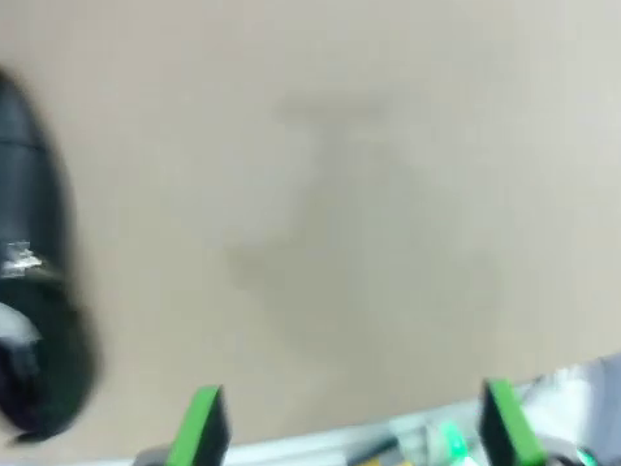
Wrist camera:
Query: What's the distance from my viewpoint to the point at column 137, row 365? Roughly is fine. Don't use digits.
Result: Thirty-five centimetres
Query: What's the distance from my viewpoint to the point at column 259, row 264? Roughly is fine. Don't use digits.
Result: Thirty-five centimetres
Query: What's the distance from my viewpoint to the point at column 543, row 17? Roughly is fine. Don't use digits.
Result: Thirty-four centimetres
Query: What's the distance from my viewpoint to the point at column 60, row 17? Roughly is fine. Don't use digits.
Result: Thirty centimetres
